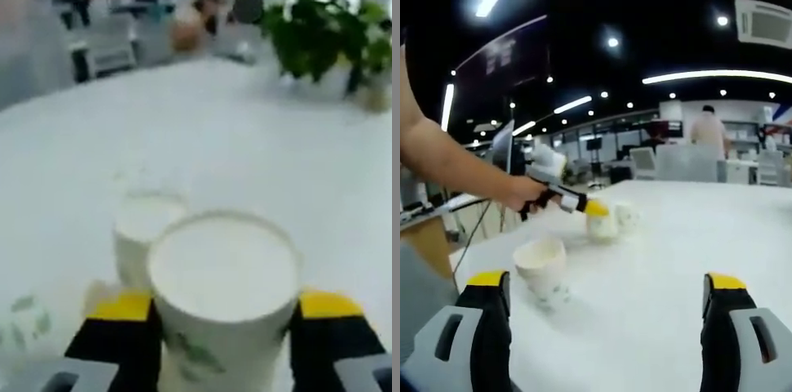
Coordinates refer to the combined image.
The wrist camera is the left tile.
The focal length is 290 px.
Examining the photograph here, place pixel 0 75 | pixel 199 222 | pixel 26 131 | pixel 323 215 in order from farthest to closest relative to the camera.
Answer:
pixel 0 75
pixel 26 131
pixel 323 215
pixel 199 222

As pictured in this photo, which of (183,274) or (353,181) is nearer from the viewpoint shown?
(183,274)

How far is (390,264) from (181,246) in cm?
24.4

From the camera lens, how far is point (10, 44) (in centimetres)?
65.9

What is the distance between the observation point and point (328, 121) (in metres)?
0.55

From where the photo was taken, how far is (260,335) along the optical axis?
80 mm

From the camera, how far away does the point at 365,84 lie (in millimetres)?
625

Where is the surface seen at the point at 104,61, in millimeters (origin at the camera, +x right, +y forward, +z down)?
(-883, 2423, -1237)

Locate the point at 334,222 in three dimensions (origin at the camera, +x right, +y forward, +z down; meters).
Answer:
(0.152, 0.296, 0.032)

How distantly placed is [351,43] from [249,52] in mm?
597

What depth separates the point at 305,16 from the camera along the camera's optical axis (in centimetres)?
52.9

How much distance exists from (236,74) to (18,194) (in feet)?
2.65

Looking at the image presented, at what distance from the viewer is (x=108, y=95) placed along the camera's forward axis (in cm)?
72.1

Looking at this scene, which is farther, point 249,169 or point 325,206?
point 249,169

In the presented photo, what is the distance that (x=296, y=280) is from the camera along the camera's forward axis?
84 mm

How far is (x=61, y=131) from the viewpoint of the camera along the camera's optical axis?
52.2 cm

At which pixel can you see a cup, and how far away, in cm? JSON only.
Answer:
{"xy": [222, 307], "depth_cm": 8.0}

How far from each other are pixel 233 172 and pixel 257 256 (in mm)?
300
